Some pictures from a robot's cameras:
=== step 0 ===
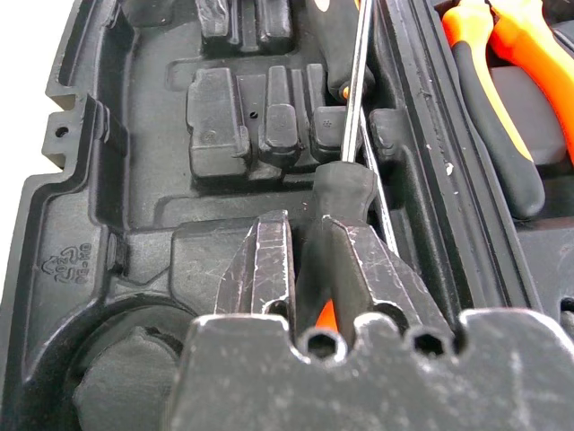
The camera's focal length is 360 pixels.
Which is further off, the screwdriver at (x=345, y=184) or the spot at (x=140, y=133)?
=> the spot at (x=140, y=133)
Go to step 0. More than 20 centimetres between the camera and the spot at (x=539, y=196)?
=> nope
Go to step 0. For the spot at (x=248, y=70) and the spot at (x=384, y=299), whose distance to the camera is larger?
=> the spot at (x=248, y=70)
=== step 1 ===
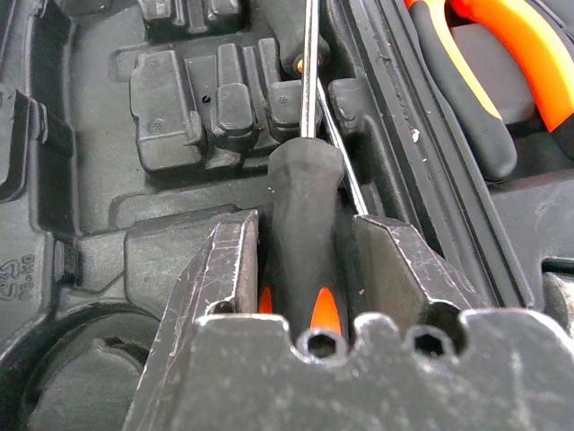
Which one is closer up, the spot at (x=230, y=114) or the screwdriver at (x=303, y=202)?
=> the screwdriver at (x=303, y=202)
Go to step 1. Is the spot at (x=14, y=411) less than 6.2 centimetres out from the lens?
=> nope
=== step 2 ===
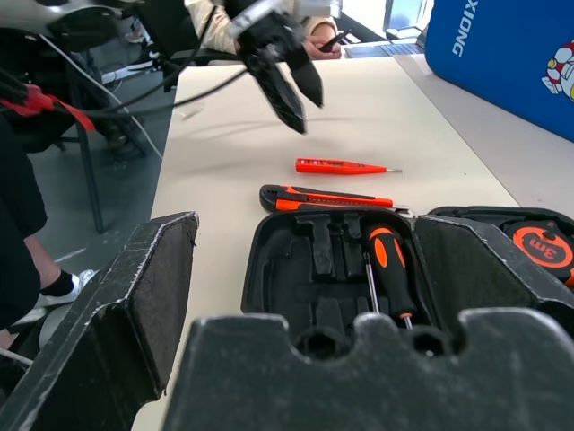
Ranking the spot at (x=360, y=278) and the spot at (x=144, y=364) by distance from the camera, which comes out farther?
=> the spot at (x=360, y=278)
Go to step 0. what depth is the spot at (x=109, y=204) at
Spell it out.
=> thirteen centimetres
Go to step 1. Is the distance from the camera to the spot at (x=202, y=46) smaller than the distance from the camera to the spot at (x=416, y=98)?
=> nope
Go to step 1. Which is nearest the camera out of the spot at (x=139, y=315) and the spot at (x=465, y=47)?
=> the spot at (x=139, y=315)
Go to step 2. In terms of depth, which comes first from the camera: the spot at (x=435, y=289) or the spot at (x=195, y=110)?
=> the spot at (x=435, y=289)
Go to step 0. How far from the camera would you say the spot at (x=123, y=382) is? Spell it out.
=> eleven centimetres
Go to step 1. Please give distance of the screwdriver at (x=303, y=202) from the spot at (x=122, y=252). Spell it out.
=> six centimetres
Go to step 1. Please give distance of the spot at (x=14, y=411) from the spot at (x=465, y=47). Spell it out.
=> nineteen centimetres
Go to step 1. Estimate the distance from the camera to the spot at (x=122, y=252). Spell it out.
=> twelve centimetres
